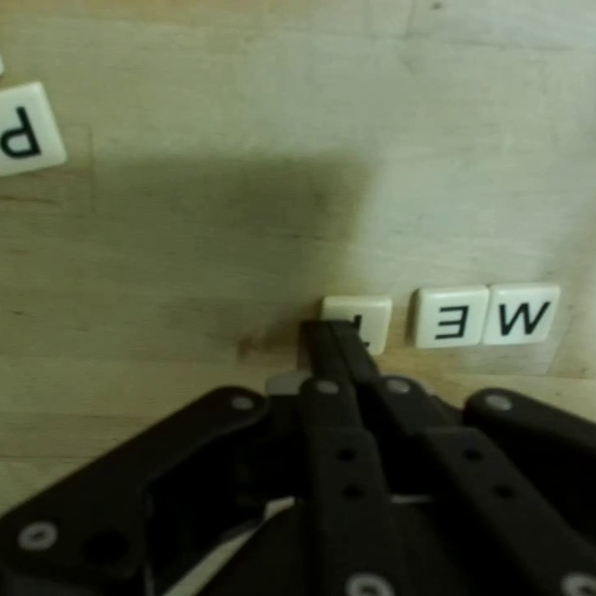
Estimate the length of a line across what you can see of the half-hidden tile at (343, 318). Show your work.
Real span ≈ 2.0 cm
Opposite edges: (320, 314), (388, 327)
Span in pixels = √((388 − 320)² + (327 − 314)²) = 69 px
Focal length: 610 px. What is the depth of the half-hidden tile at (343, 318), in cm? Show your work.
Distance = focal length × real span / span in pixels = 610 × 2.0 / 69 = 17.7 cm
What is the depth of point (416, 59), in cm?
13.3
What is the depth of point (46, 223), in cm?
15.5
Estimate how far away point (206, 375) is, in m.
0.184
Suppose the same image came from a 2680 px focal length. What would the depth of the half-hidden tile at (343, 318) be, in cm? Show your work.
Distance = focal length × real span / span in pixels = 2680 × 2.0 / 69 = 77.7 cm
